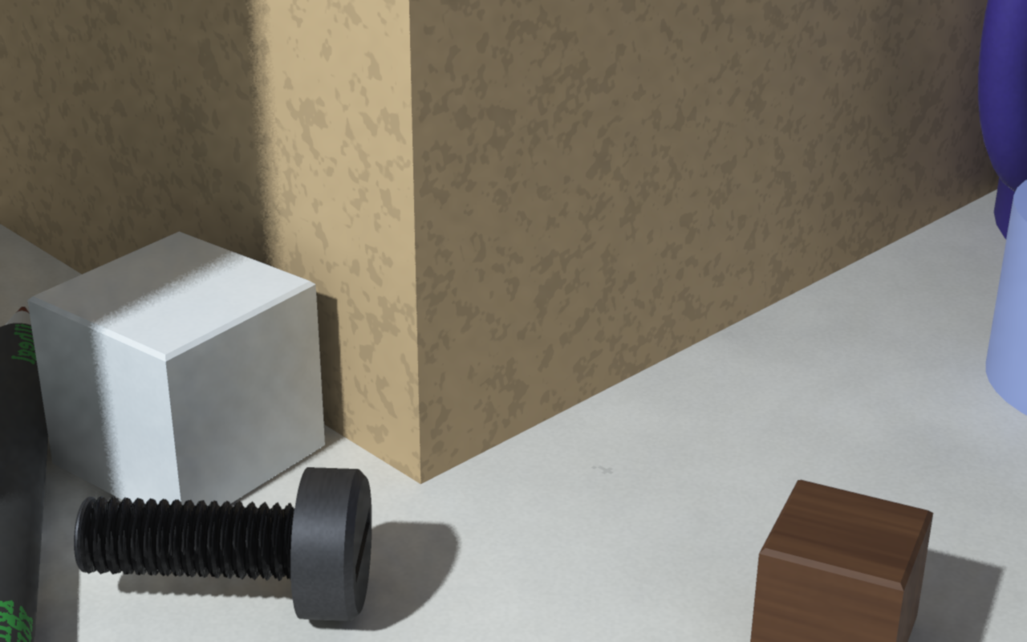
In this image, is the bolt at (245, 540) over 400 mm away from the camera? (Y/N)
N.
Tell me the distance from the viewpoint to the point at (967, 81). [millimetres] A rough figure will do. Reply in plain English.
The camera is separated from the point at (967, 81) by 362 mm.
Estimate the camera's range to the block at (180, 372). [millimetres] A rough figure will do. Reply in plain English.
Looking through the camera, the block at (180, 372) is about 250 mm away.
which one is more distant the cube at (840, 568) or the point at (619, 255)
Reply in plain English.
In terms of distance to the camera, between the cube at (840, 568) and the point at (619, 255) the larger belongs to the point at (619, 255).
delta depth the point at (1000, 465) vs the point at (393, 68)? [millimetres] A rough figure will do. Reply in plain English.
Measured from the camera, the point at (1000, 465) sits behind the point at (393, 68) by 39 mm.
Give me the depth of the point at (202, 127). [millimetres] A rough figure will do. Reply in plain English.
The point at (202, 127) appears at a camera distance of 290 mm.
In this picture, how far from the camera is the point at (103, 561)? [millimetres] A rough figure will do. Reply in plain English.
The camera sees the point at (103, 561) at a depth of 239 mm.
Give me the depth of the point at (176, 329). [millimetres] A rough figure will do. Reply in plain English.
In camera coordinates, the point at (176, 329) has a depth of 254 mm.
